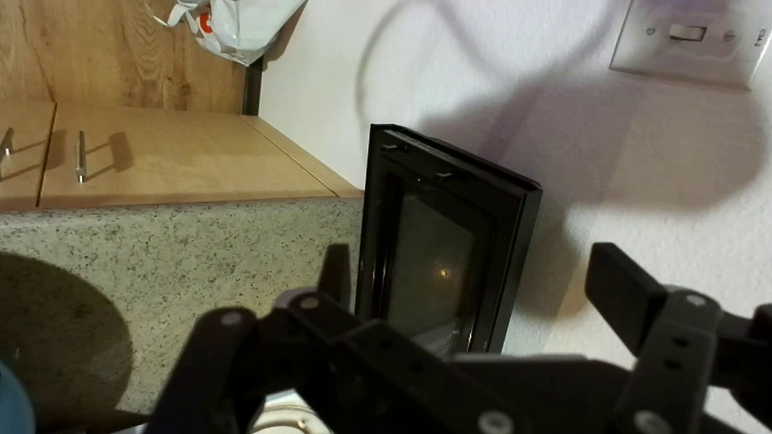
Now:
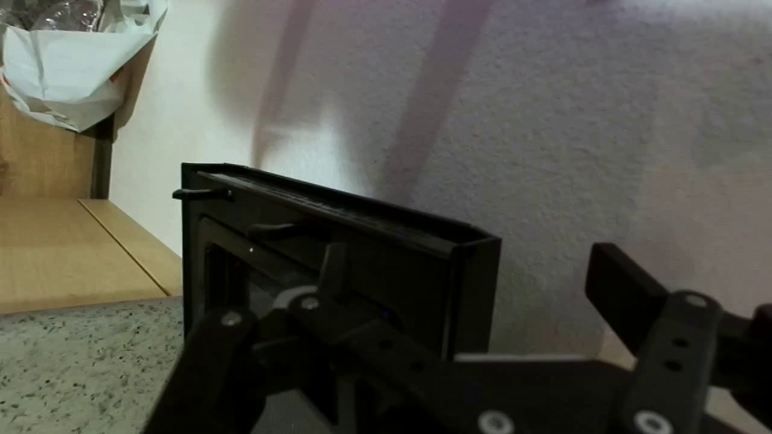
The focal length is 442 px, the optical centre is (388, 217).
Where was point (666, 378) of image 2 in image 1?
on the gripper
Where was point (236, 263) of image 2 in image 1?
[399, 183]
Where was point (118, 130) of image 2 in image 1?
[268, 62]
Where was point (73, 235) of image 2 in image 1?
[258, 148]
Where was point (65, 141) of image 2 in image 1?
[226, 68]
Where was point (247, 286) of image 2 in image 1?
[404, 196]
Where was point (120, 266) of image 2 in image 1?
[299, 173]
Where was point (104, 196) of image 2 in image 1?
[254, 113]
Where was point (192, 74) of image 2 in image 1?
[344, 36]
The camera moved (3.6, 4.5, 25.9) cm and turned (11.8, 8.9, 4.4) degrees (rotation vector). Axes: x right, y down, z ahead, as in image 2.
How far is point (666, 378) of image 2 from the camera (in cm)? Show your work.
Same point in image 1: it moves with the camera, so can't triangulate
Depth ≈ 8.1 cm
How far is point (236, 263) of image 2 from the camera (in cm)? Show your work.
Same point in image 1: (399, 183)
Lens distortion: small
Without the rotation = (399, 183) rotated by (-11.8, -8.9, -4.4) degrees = (331, 277)
Parallax in x = 331 - 236 = 95 px
Pixels from centre = 331 - 388 = -57 px
Depth = (focal length · move right - pixels from centre · move ahead) / parallax = (442 · 3.6 - (-57) · 25.9) / 95 = (1591.2 - (-1476.3)) / 95 = 3067.5 / 95 = 32.3 cm
